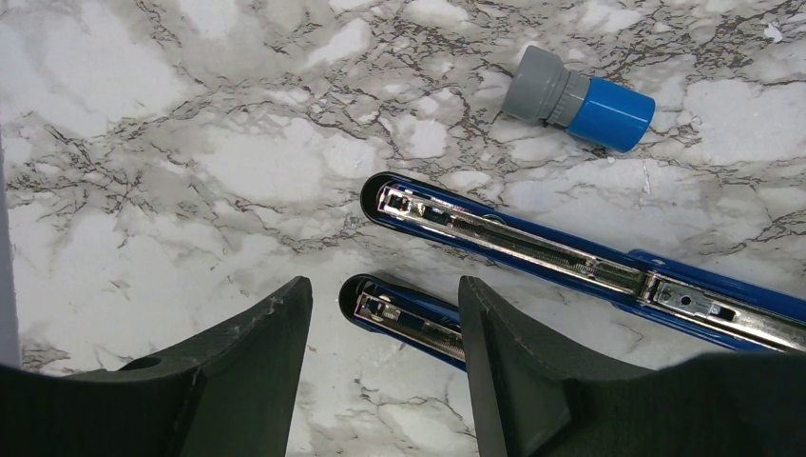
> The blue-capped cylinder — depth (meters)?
Approx. 0.186 meters.
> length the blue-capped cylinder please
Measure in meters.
Approx. 0.064 meters.
